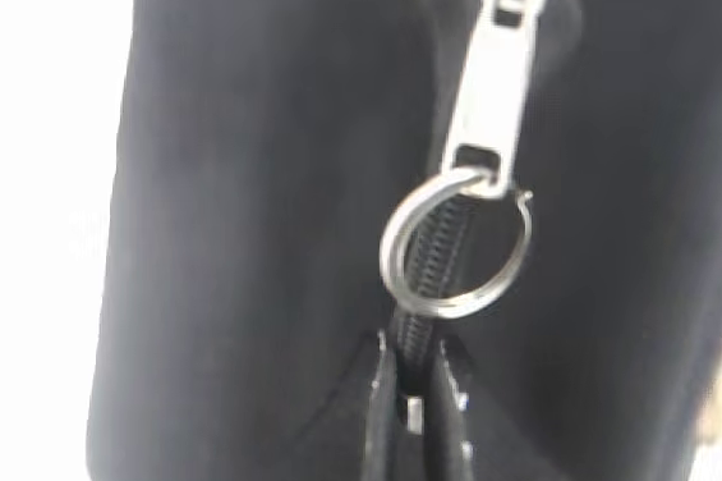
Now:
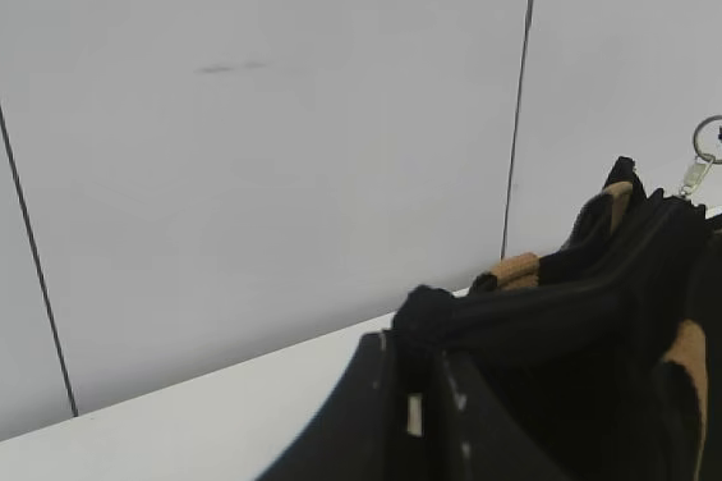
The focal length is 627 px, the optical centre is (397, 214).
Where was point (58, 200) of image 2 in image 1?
out of view
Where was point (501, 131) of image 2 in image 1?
out of view
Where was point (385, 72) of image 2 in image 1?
out of view
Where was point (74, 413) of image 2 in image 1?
out of view
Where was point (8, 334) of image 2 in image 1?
out of view
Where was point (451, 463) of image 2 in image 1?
on the gripper
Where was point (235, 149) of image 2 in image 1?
out of view
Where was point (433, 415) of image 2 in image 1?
on the gripper
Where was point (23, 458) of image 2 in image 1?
out of view
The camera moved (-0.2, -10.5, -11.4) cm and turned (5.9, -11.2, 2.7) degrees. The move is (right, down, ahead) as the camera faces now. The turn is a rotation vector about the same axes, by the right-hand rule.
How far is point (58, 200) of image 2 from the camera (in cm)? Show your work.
Same point in image 1: out of view, so can't triangulate
Depth by eye ≈ 39.6 cm
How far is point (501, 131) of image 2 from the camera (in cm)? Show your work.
Same point in image 1: out of view, so can't triangulate
Depth by eye ≈ 56.2 cm
